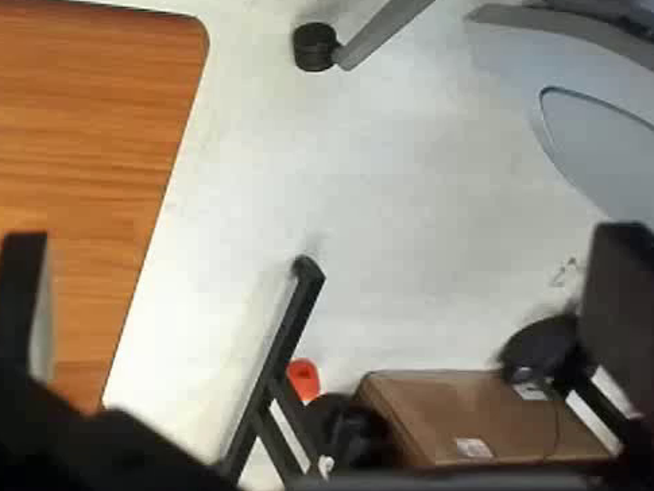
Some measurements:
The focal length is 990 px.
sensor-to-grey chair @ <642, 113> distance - 0.8 m.
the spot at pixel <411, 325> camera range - 1.7 m.
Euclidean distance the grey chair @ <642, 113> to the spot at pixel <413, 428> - 1.0 m.
